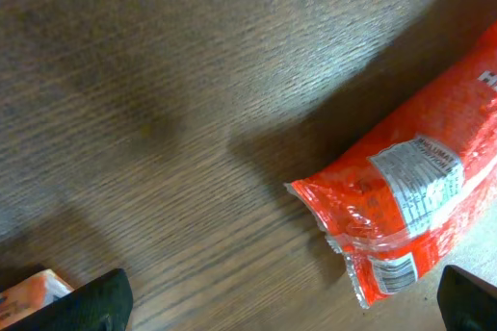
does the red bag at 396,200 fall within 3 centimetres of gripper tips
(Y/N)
N.
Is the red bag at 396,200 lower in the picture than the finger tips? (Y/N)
N.
